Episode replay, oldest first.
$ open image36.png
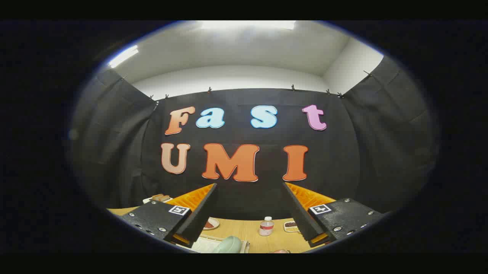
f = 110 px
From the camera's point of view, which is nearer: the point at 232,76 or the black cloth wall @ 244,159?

black cloth wall @ 244,159

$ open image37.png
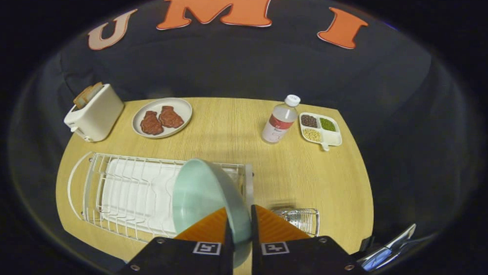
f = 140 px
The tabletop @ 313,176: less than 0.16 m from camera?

no

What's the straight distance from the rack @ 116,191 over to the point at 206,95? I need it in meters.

0.430

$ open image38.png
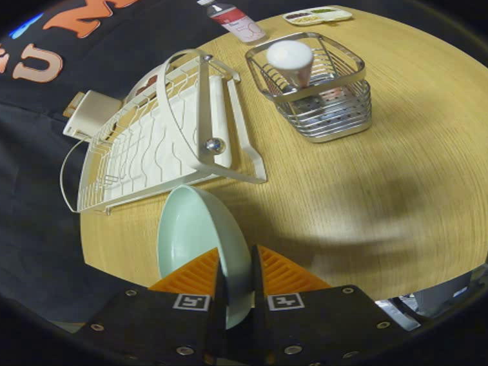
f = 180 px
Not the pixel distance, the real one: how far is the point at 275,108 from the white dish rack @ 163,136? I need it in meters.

0.223

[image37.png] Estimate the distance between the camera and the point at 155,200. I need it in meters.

0.240

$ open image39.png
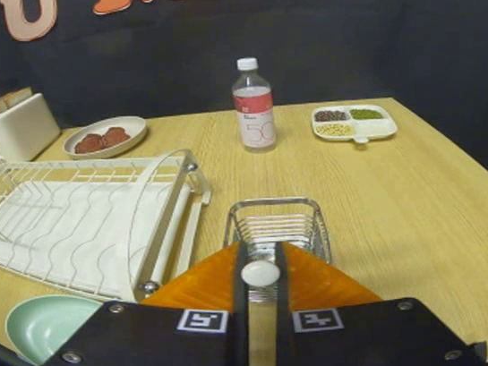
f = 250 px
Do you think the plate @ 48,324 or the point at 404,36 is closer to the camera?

plate @ 48,324

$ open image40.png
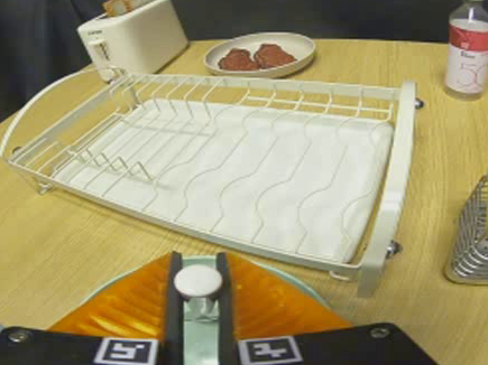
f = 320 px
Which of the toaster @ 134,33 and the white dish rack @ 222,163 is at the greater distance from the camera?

toaster

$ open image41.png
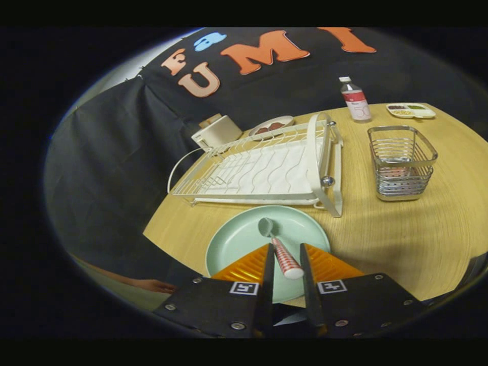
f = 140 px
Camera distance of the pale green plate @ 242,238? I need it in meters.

0.246

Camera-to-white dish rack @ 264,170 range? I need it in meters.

0.376

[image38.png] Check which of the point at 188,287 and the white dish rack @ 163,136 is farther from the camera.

white dish rack @ 163,136

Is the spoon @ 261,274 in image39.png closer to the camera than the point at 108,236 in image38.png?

yes

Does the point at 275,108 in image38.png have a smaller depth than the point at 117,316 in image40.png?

no

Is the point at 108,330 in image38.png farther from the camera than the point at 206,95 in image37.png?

no

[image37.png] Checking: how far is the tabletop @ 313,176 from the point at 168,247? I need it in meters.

0.395

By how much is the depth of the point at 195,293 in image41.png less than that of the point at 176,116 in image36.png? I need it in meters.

0.711

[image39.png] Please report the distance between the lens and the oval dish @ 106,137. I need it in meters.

0.501

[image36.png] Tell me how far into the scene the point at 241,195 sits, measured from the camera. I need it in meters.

0.638

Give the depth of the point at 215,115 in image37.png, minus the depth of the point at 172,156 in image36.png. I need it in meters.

-0.312

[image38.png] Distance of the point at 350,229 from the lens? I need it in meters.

0.158

